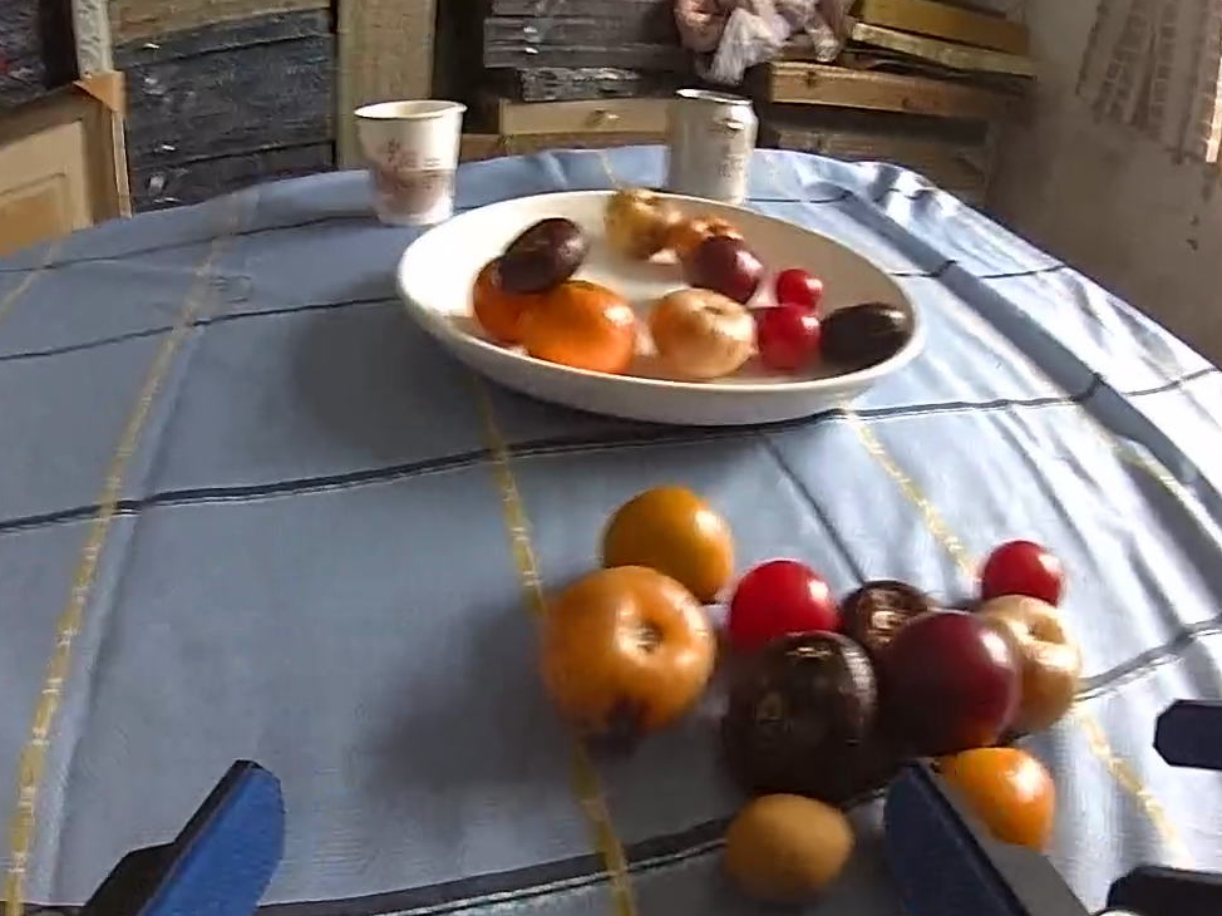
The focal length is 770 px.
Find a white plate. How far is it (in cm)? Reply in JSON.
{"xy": [658, 397], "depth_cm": 27.1}
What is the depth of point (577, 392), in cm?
27.9
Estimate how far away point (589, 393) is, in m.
0.277
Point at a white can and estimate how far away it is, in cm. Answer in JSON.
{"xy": [714, 139], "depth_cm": 50.8}
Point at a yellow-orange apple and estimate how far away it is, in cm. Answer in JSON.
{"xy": [626, 660], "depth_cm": 18.2}
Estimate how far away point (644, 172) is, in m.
0.597
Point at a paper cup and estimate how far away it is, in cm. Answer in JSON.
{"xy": [409, 158], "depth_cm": 46.1}
